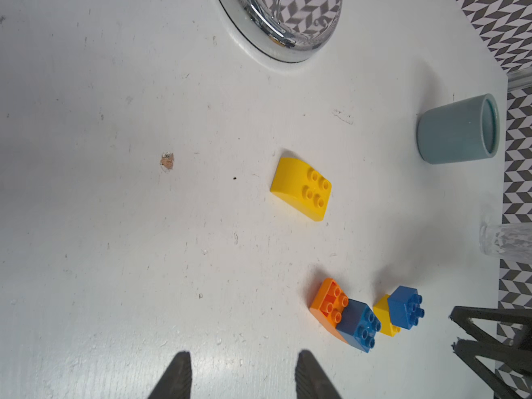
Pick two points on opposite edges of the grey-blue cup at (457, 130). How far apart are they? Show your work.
Real span ≈ 7.5 cm
Opposite edges: (453, 103), (463, 160)
Span in the image = √((463 - 453)² + (160 - 103)²) = 58 px
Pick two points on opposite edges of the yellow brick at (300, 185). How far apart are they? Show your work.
Real span ≈ 5.7 cm
Opposite edges: (276, 170), (328, 203)
Span in the image = √((328 - 276)² + (203 - 170)²) = 62 px
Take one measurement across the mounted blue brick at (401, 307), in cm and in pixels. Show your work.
Real span ≈ 3.6 cm
Opposite edges: (389, 310), (420, 305)
Span in the image = √((420 - 389)² + (310 - 305)²) = 31 px
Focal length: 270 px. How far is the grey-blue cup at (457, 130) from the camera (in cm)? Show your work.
Depth = focal length × real span / span in the image = 270 × 7.5 / 58 = 34.9 cm
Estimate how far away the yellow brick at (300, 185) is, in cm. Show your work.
Depth = focal length × real span / span in the image = 270 × 5.7 / 62 = 24.8 cm
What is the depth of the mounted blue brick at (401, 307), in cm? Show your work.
Depth = focal length × real span / span in the image = 270 × 3.6 / 31 = 31.4 cm
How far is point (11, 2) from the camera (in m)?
0.15
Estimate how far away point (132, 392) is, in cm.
17.7
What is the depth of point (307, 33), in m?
0.25
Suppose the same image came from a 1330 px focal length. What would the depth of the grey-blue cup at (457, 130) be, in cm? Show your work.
Depth = focal length × real span / span in the image = 1330 × 7.5 / 58 = 172.0 cm
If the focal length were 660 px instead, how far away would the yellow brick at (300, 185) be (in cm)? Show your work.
Depth = focal length × real span / span in the image = 660 × 5.7 / 62 = 60.7 cm
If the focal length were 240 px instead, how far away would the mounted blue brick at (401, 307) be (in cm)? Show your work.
Depth = focal length × real span / span in the image = 240 × 3.6 / 31 = 27.9 cm
